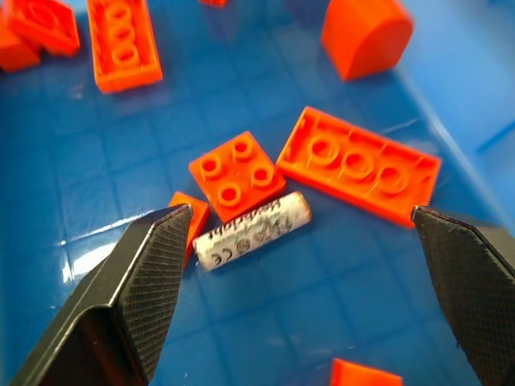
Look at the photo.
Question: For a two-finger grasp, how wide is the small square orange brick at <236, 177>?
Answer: Roughly 3.2 centimeters

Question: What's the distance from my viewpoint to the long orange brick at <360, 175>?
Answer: Roughly 13.3 centimeters

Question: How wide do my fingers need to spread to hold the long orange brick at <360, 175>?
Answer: Roughly 3.2 centimeters

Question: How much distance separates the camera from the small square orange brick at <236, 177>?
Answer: Roughly 13.7 centimeters

